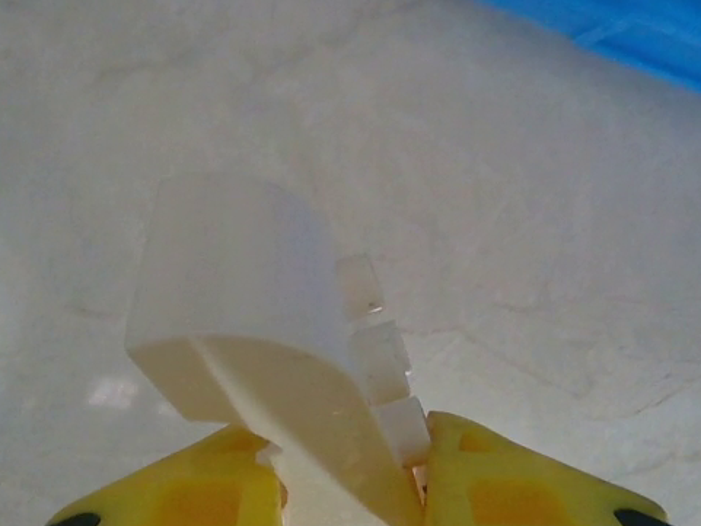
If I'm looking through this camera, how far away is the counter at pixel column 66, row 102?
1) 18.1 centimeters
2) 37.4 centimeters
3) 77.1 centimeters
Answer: 1
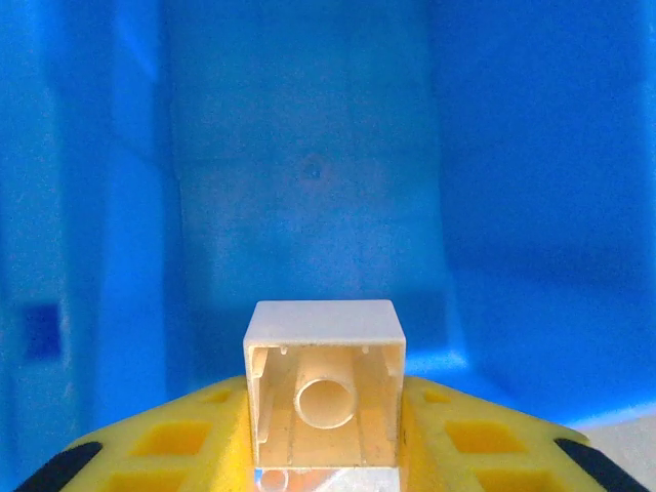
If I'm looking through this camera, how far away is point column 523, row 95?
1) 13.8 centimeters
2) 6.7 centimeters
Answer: 1
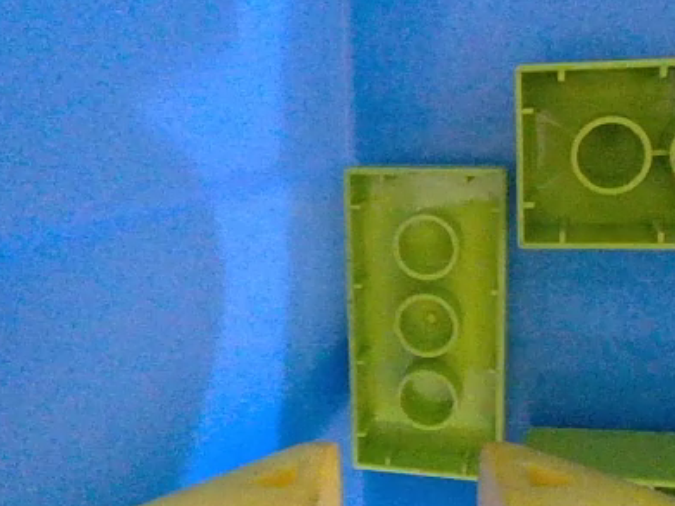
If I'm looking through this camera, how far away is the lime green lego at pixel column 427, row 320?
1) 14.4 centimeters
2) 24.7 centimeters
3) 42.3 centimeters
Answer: 1
